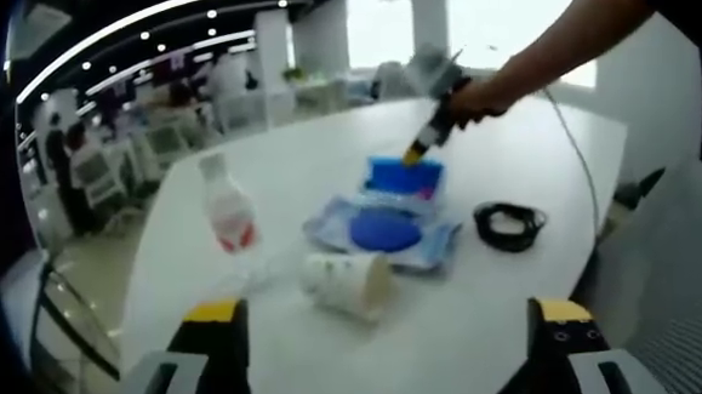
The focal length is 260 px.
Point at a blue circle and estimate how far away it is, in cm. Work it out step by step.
Pixel: (383, 233)
Edges: (349, 230), (420, 230)
Size in pixels = 420 - 349 = 71 px
Physical size ≈ 10.3 cm
Depth = focal length · physical size / size in pixels = 260 · 10.3 / 71 = 37.7 cm
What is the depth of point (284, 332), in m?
0.235
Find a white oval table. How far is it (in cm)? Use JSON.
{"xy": [301, 383], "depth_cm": 18.3}
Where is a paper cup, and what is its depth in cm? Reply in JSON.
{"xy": [344, 279], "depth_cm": 23.4}
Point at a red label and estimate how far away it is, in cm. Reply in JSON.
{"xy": [245, 235], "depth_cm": 26.1}
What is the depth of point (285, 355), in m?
0.209
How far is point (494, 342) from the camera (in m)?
0.211
